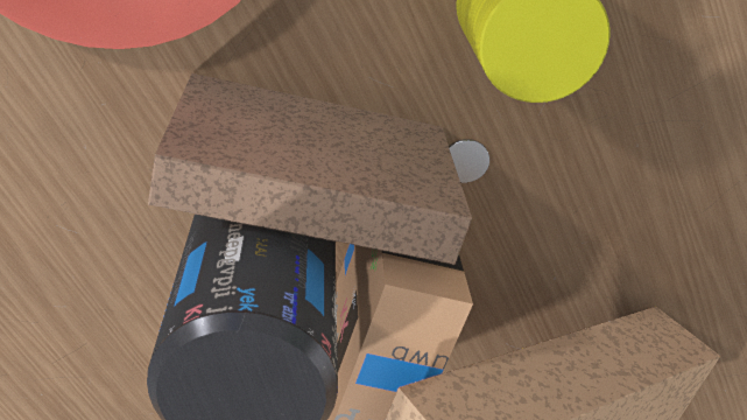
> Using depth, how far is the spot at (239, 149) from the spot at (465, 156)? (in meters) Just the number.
0.12
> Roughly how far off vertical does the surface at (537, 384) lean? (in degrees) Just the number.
0
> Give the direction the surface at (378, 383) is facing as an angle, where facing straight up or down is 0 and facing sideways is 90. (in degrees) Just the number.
0
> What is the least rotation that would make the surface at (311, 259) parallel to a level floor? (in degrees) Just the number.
90
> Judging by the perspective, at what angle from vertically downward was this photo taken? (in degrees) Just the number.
31
